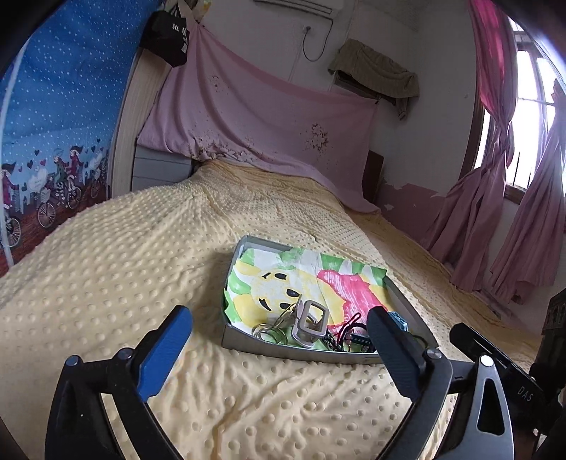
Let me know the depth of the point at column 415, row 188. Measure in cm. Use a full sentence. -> The point at column 415, row 188 appears at a camera distance of 134.4 cm.
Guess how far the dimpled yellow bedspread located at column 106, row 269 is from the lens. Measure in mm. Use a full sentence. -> In camera coordinates, the dimpled yellow bedspread located at column 106, row 269 has a depth of 229 mm.
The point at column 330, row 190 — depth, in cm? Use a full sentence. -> The distance from the camera to the point at column 330, row 190 is 132.9 cm.
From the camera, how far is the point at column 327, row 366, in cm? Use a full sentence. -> The point at column 327, row 366 lies at roughly 22.9 cm from the camera.
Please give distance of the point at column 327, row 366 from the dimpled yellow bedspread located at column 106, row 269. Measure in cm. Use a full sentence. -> As the crow flies, the point at column 327, row 366 to the dimpled yellow bedspread located at column 106, row 269 is 31.5 cm.
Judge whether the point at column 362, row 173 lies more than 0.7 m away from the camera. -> yes
